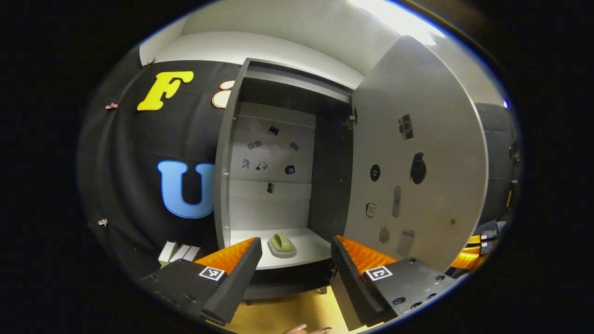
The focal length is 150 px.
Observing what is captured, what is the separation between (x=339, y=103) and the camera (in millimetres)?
465

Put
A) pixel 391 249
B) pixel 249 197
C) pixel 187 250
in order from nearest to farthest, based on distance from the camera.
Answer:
pixel 391 249 < pixel 187 250 < pixel 249 197

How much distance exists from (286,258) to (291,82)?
0.592m

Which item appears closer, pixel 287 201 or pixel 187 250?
pixel 187 250

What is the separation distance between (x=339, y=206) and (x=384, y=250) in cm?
23.9

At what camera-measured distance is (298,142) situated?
26.50 inches

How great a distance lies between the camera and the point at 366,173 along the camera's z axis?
0.373 metres

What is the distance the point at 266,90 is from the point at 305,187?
492 millimetres

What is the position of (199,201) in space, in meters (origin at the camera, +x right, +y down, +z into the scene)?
(-0.454, 0.170, 0.585)

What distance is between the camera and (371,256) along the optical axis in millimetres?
95

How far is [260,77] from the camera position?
1.102 ft

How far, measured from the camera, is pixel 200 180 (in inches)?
23.26

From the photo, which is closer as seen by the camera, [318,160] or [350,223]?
[350,223]

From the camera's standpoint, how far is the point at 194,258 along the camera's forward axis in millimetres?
323

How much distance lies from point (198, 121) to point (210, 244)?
0.708 meters

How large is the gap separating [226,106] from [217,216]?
0.270m

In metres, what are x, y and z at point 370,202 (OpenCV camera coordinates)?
(0.201, 0.099, 0.352)

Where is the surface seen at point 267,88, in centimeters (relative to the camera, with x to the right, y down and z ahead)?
(-9.0, -29.9, 40.7)

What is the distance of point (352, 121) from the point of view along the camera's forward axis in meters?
0.437

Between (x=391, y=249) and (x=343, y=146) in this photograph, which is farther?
(x=343, y=146)

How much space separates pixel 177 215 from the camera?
519 millimetres

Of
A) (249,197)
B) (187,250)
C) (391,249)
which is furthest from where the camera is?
(249,197)

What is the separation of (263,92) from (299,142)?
312 millimetres
